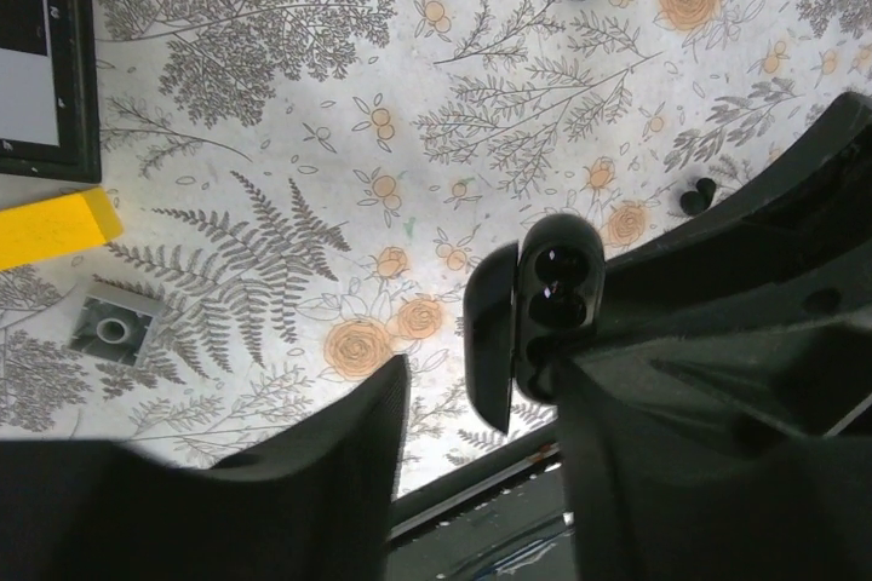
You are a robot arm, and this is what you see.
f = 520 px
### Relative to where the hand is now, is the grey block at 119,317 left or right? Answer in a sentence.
From the hand's current position, the grey block at 119,317 is to the left.

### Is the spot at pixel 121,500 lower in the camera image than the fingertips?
Yes.

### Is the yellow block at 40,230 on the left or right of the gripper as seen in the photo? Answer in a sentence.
To reach the yellow block at 40,230, the hand has to go left.

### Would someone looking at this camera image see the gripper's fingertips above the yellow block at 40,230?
No.

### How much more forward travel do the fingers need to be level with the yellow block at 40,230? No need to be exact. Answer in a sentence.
In the pointing direction, the distance still to close between the jaws and the yellow block at 40,230 is 9 cm.

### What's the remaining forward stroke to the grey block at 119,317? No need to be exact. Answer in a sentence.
The approach depth from the fingertips to the grey block at 119,317 is about 7 cm.

